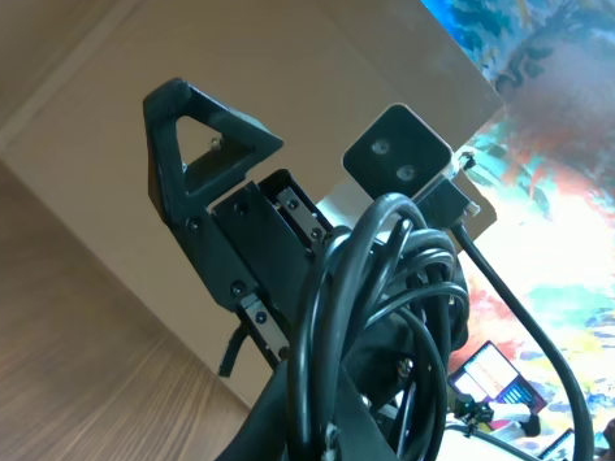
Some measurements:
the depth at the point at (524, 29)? 2.242 m
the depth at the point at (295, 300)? 0.190 m
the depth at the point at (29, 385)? 0.542 m
